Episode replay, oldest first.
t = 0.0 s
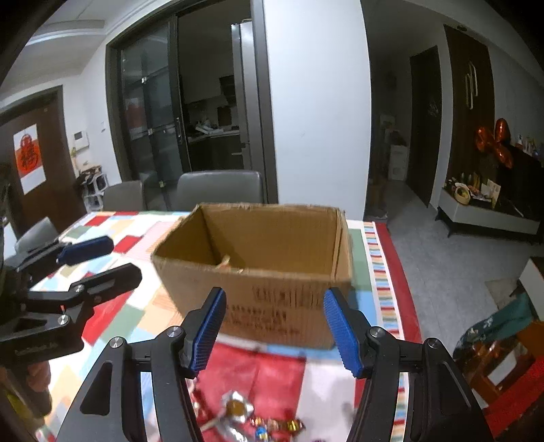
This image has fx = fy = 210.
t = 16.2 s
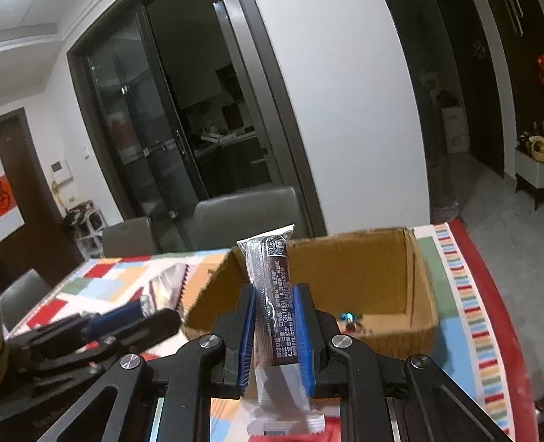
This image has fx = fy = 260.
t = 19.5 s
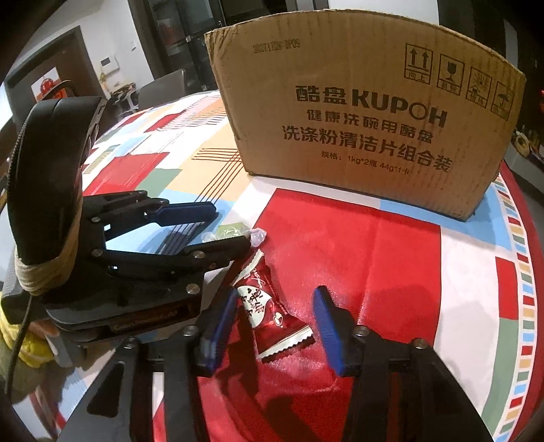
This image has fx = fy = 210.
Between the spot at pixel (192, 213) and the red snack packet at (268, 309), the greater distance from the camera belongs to the spot at pixel (192, 213).
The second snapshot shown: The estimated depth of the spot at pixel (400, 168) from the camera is 46.9 in.
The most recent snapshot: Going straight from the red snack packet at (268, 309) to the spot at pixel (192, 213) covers 4.1 in.
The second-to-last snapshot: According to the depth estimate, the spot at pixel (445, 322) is 11.5 in from the camera.
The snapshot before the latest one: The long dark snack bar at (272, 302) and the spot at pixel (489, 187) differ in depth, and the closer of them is the long dark snack bar at (272, 302).
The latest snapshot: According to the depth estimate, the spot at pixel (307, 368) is 4.2 in from the camera.
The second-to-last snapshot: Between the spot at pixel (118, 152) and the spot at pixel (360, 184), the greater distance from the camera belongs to the spot at pixel (118, 152).
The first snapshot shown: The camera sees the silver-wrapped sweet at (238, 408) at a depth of 7.3 in.
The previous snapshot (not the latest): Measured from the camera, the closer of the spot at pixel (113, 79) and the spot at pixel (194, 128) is the spot at pixel (113, 79).
